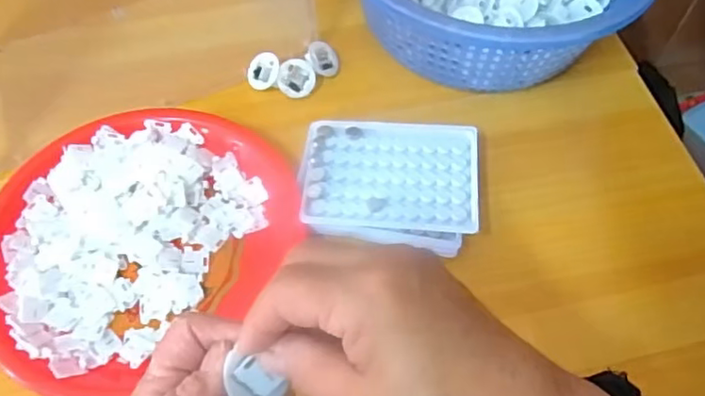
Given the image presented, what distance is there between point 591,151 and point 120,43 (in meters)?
0.441

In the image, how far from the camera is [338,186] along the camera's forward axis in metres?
0.462

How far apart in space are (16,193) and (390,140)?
0.288 m

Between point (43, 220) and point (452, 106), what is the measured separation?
0.342 metres

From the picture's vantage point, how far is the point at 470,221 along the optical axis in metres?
0.444

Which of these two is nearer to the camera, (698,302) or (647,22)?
(698,302)

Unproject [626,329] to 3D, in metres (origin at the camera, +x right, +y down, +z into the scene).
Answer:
(0.195, 0.094, 0.433)

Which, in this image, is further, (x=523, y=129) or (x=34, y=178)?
(x=523, y=129)

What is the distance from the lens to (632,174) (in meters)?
0.495

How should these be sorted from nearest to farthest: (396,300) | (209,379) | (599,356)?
1. (396,300)
2. (209,379)
3. (599,356)

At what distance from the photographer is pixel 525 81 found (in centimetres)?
51.4

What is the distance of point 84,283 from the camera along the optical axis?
1.413 feet

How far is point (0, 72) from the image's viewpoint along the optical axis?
0.545 meters

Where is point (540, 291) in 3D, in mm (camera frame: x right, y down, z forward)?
(138, 69, 447)

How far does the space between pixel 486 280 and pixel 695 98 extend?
2.882 ft

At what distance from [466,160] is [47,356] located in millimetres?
324

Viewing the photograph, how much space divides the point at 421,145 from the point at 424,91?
0.084m

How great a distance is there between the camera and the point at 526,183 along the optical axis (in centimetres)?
49.2

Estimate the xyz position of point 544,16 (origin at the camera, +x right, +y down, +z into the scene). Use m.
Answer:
(0.167, -0.158, 0.531)

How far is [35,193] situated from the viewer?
0.466 meters

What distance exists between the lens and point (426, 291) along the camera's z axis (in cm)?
22.2

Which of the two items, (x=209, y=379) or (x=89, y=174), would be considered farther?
(x=89, y=174)

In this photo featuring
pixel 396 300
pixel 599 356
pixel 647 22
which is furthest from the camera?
pixel 647 22
